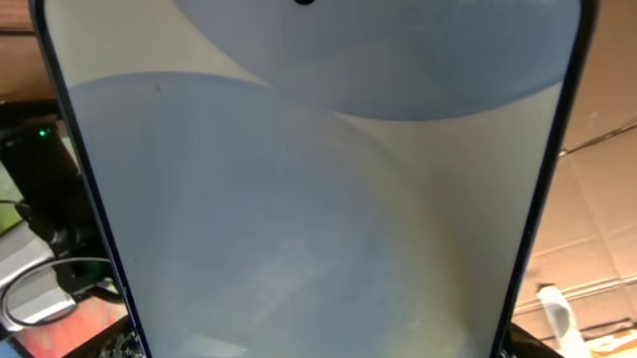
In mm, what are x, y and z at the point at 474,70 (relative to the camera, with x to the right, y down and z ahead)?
(23, -16, 62)

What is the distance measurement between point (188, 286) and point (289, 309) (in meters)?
0.020

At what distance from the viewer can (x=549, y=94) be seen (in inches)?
2.43

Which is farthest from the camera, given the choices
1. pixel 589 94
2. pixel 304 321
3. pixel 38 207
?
pixel 589 94

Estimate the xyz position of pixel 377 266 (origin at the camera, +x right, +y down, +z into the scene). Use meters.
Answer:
(0.011, 0.016, 0.078)

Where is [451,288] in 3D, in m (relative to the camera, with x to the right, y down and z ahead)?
(0.025, 0.021, 0.079)

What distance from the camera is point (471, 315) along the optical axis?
3.24 inches

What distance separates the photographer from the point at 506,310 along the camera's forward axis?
0.267ft

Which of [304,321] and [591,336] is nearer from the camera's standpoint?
[304,321]

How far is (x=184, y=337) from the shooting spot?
8.7cm

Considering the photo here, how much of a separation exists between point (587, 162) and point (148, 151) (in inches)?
36.85

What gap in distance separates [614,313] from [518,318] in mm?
194

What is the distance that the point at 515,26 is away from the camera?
0.058 meters

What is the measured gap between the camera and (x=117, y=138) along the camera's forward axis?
6.9 cm

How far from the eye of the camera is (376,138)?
6.7 cm

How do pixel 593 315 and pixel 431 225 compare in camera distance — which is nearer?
pixel 431 225

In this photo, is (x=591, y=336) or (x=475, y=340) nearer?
(x=475, y=340)

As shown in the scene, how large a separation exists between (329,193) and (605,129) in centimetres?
91.6

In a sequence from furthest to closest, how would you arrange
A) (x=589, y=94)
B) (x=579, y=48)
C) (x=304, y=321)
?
(x=589, y=94) → (x=304, y=321) → (x=579, y=48)

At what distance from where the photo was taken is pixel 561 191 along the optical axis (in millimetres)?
846

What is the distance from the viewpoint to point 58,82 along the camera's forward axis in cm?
6.5

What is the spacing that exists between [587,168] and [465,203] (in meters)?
0.907

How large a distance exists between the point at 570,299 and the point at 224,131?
1.042m
